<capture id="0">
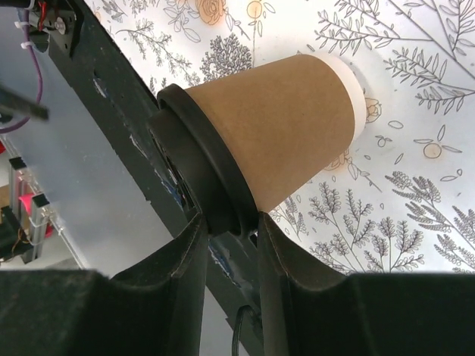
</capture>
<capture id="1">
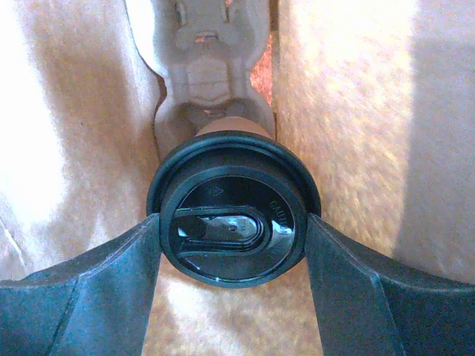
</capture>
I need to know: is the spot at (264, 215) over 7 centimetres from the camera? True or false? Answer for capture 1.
true
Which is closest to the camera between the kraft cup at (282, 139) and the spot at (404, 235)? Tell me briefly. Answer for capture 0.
It's the kraft cup at (282, 139).
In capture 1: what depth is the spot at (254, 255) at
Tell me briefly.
Maybe 12.2 centimetres.
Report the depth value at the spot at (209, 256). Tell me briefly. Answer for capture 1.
About 12.2 centimetres from the camera.
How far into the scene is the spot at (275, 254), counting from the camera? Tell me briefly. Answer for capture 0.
Estimated at 9.0 centimetres.
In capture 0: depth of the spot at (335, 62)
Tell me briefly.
The depth is 17.2 centimetres.
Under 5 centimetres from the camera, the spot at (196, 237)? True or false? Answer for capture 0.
false
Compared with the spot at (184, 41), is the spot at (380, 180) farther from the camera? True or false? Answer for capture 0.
false
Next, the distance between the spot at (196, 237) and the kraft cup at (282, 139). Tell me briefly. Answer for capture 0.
I get 6.2 centimetres.
